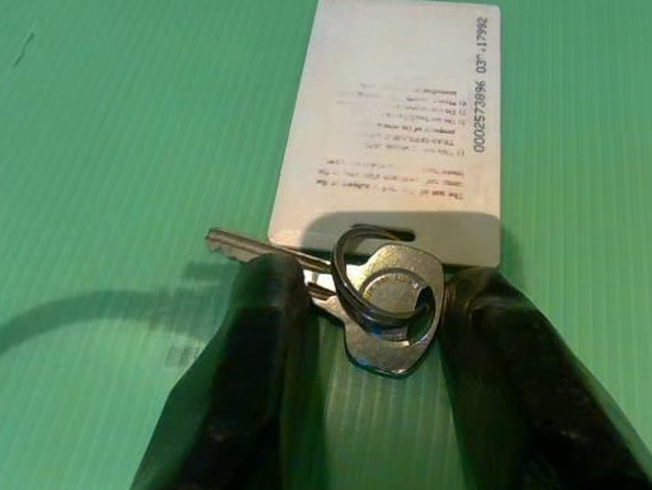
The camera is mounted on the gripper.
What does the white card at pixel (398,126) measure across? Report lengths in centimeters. Somewhere near 5.0 cm.
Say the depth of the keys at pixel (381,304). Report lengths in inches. Roughly 4.0 in from the viewpoint.
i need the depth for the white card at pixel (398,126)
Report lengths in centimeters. 12.0 cm, roughly.
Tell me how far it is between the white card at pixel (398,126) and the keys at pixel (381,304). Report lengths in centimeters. I'd say 4.5 cm.
